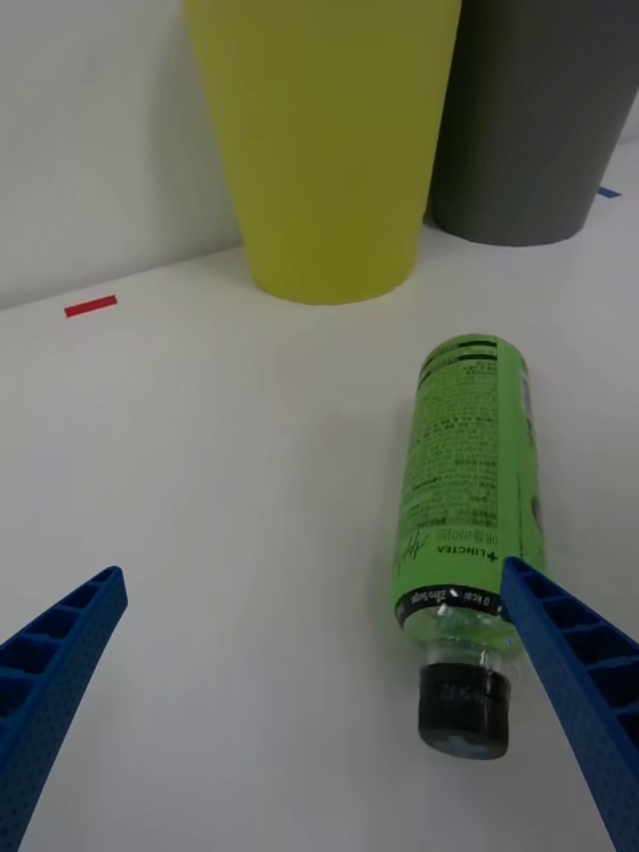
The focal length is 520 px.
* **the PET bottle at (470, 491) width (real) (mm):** 59
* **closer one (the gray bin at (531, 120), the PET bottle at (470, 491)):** PET bottle
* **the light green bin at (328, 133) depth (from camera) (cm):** 35
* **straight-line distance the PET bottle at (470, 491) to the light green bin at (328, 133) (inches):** 10
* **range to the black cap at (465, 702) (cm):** 17
